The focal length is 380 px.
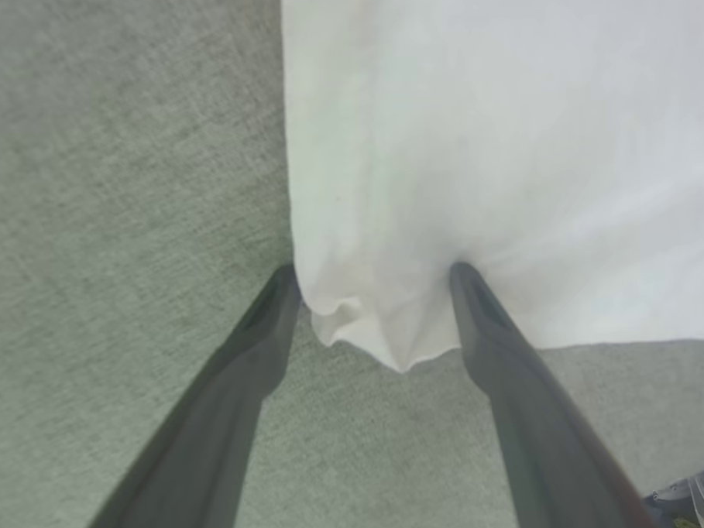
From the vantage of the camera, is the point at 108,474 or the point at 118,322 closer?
the point at 118,322

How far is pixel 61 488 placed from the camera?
0.13 metres

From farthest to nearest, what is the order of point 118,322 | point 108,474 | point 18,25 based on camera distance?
point 108,474, point 118,322, point 18,25

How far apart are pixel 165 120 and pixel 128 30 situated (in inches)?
0.67

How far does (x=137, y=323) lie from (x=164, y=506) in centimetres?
5.2

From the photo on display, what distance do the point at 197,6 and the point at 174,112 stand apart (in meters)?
0.02

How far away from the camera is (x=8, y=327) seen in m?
0.10

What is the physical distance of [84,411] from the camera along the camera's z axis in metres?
0.11

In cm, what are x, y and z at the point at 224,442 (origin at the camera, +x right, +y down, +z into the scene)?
(-2.2, 3.1, 6.8)

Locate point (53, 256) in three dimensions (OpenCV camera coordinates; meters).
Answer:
(-0.069, -0.002, 0.092)

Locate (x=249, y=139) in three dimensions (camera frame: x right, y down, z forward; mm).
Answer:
(-21, -25, 78)

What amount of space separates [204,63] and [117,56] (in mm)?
17

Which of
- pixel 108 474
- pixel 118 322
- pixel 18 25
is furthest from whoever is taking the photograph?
pixel 108 474

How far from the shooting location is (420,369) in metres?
0.10

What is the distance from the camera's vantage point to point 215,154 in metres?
0.08

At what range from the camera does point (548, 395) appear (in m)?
0.06

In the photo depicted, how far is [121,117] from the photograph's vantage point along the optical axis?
0.08 metres

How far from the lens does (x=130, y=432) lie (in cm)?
11.3

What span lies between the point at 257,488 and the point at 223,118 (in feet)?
0.36

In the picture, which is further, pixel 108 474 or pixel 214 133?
pixel 108 474

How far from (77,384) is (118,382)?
12 millimetres

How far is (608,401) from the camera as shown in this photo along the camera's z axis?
10.8 centimetres

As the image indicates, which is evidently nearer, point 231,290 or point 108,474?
point 231,290
